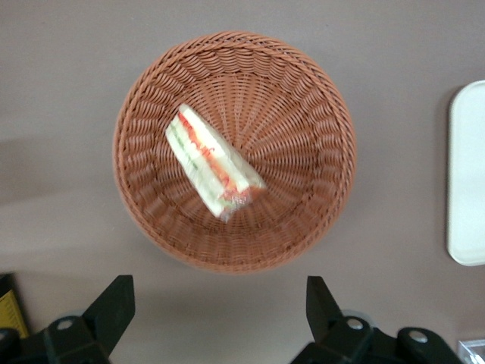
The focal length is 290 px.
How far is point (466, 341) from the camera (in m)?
0.488
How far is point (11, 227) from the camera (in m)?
0.432
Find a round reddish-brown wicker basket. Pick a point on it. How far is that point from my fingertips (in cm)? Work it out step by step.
Where the fingertips would meet: at (222, 280), depth ≈ 16.3 cm
Round reddish-brown wicker basket: at (260, 91), depth ≈ 37.1 cm
Ahead = object depth - fingertip depth = 37.1 - 16.3 = 20.8 cm
Right of the fingertips ≈ 3.2 cm
Down from the fingertips ≈ -17.2 cm
Total distance = √(ahead² + right² + down²) = √(20.8² + 3.2² + (-17.2)²) = 27.2 cm
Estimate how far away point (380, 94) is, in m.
0.388
